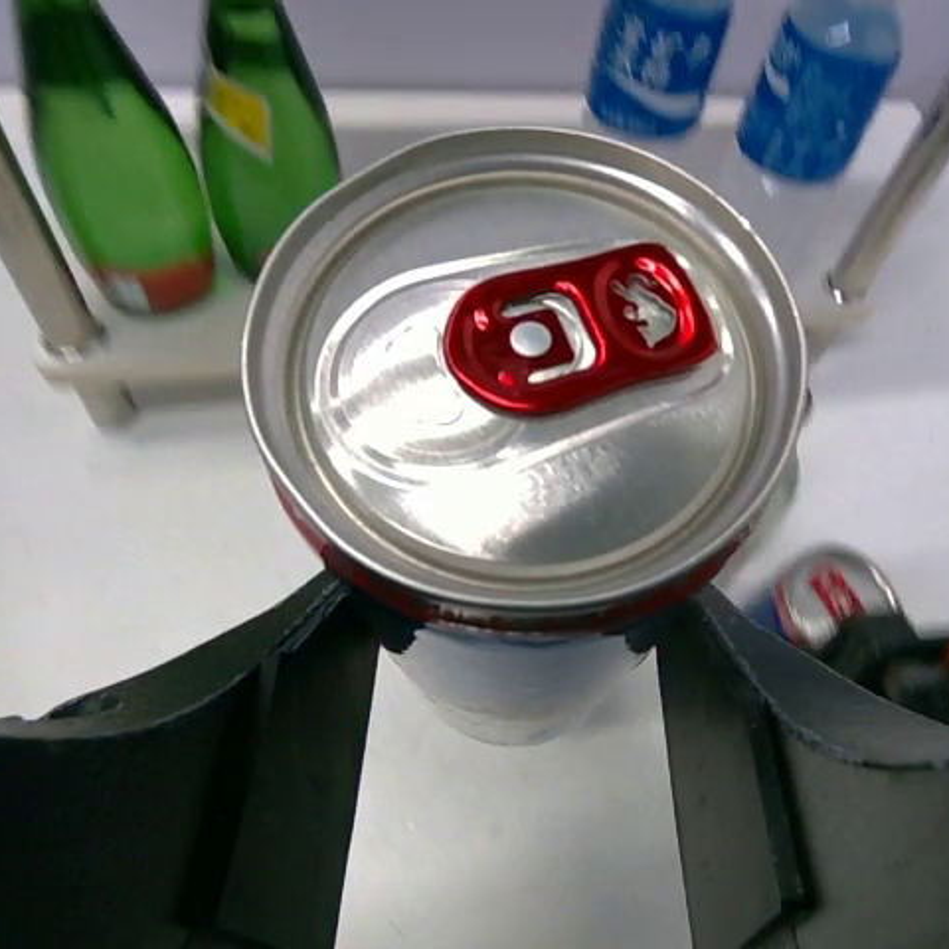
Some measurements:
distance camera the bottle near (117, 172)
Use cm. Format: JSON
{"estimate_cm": 34.5}
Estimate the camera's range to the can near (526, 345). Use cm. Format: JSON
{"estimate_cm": 9.8}
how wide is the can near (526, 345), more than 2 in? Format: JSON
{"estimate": true}
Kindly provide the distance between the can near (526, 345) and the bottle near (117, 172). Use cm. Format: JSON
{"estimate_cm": 33.7}
